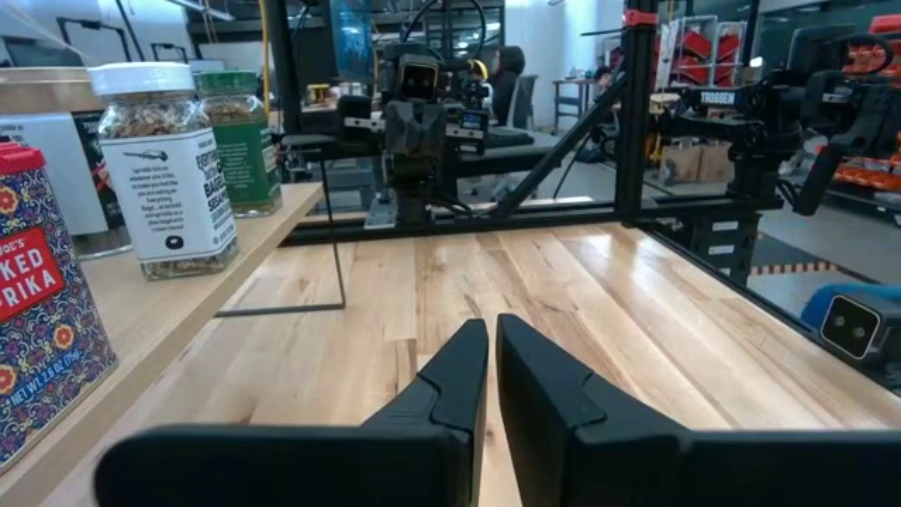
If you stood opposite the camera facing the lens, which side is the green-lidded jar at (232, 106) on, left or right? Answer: right
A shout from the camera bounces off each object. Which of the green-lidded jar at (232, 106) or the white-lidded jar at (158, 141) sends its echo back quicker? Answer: the white-lidded jar
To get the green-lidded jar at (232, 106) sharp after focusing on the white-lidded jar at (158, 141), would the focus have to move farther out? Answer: yes
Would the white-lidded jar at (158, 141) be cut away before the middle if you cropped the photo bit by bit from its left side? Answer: yes
